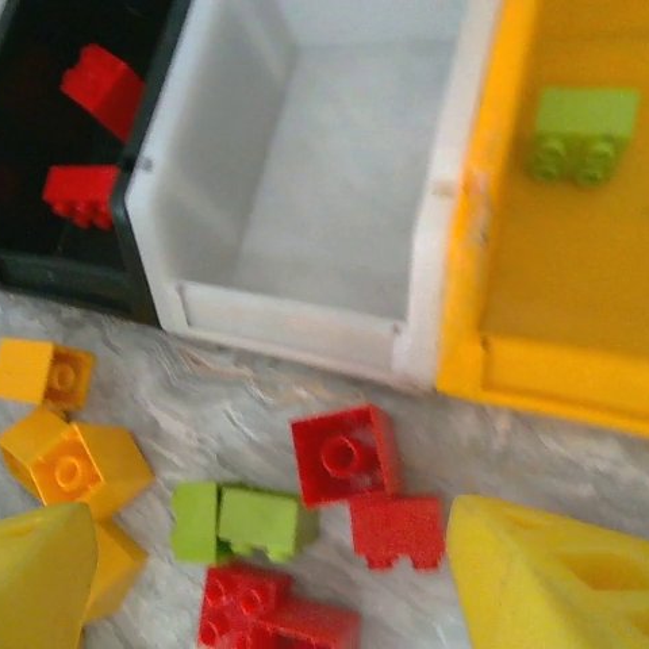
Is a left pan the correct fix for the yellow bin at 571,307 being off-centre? No.
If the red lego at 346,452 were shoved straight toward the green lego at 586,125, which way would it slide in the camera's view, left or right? Right.
